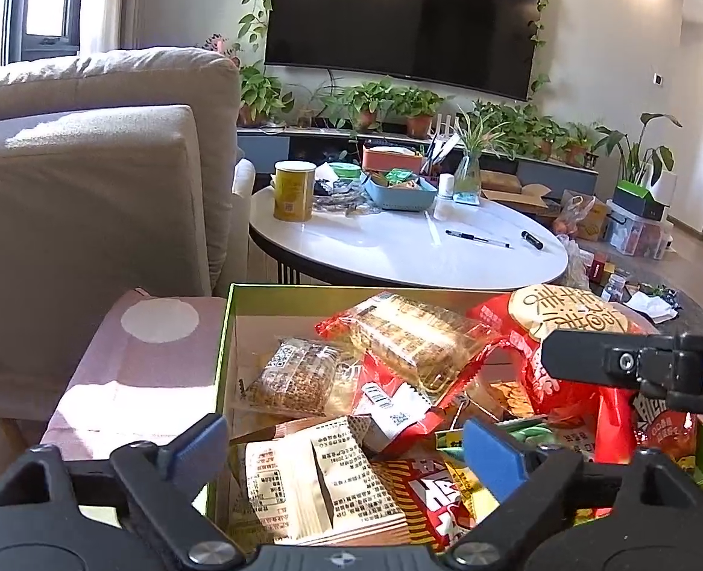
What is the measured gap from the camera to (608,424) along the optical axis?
0.626 feet

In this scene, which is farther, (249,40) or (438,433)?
(249,40)

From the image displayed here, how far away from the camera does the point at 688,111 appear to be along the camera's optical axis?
2.73 meters

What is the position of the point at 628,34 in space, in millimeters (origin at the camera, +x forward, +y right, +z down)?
(2317, 1894, -1760)

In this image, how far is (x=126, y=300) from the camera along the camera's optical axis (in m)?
0.38

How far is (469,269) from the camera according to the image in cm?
77.7

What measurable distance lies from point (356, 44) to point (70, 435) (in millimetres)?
2355

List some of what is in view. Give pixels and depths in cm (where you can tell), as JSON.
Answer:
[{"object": "beige sofa", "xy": [42, 184], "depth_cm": 35.9}, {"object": "round white table", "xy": [404, 257], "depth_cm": 79.4}, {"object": "beige printed packet", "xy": [307, 486], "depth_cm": 16.0}, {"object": "green box", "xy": [227, 351]}, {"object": "yellow can", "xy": [293, 190], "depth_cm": 88.2}]

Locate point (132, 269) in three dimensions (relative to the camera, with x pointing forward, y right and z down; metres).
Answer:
(0.482, -0.253, -0.021)

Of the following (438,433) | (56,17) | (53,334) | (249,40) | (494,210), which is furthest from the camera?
(249,40)

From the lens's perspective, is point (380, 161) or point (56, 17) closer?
point (380, 161)

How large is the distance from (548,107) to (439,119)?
0.78 metres

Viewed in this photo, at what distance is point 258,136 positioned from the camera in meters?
2.10

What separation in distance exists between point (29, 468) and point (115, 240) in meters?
0.42

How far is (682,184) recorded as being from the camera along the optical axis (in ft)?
10.17

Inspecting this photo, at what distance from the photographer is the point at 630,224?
2.28 metres

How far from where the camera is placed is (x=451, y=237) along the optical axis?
36.03 inches

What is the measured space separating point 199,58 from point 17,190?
0.25 meters
